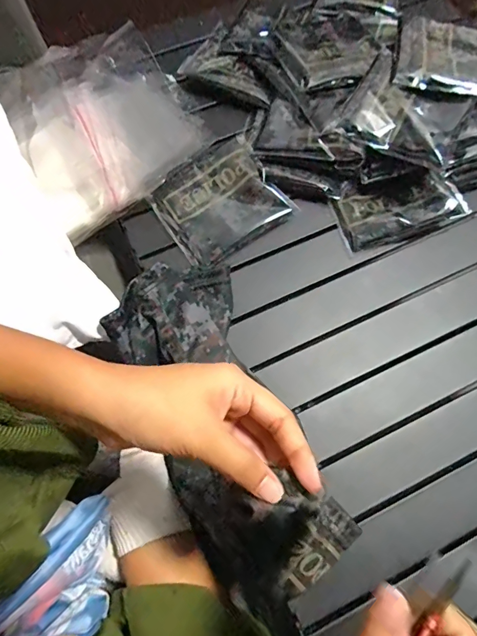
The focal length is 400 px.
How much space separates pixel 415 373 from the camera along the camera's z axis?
0.436 metres

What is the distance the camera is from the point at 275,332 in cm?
44.8

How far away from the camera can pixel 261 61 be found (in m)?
0.529

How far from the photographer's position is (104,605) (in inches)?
16.22

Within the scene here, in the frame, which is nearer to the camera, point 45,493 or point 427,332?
point 45,493

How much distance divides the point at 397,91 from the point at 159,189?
0.294 metres

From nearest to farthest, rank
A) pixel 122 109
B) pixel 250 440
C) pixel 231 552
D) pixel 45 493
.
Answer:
pixel 250 440, pixel 45 493, pixel 231 552, pixel 122 109

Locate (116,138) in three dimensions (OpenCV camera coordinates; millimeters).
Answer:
(-148, -219, 489)

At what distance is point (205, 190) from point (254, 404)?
0.329 meters

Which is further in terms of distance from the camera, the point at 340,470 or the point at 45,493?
the point at 340,470

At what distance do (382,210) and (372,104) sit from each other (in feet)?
0.384

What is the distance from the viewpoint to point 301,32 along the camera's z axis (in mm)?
521

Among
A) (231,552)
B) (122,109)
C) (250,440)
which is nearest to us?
(250,440)

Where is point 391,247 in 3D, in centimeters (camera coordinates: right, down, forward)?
(18.3, -8.5, 48.2)

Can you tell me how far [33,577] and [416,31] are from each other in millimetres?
684

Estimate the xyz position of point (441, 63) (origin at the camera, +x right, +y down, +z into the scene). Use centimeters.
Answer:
(23.2, -29.0, 46.0)

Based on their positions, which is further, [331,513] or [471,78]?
[471,78]

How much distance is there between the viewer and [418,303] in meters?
0.459

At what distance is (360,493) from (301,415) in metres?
0.092

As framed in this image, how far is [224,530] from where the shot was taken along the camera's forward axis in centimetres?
40.6

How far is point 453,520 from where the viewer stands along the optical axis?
38.8 centimetres

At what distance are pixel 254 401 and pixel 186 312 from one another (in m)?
0.220

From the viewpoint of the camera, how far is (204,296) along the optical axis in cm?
44.6
